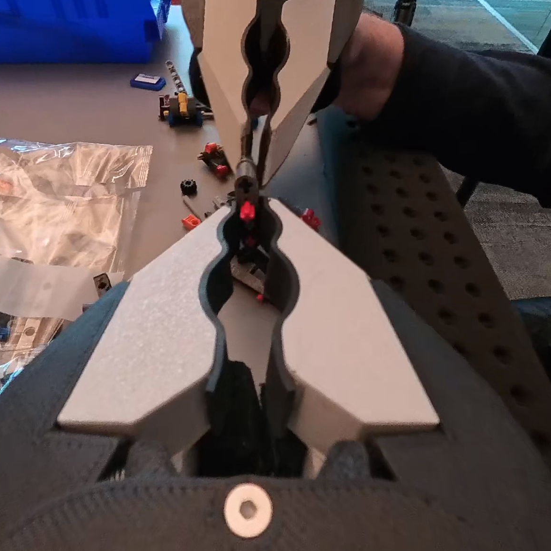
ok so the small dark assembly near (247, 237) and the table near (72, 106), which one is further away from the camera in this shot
The table.
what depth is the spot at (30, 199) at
26.9 centimeters.
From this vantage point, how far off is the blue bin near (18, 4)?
36.4 centimeters.
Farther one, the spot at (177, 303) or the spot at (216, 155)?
The spot at (216, 155).
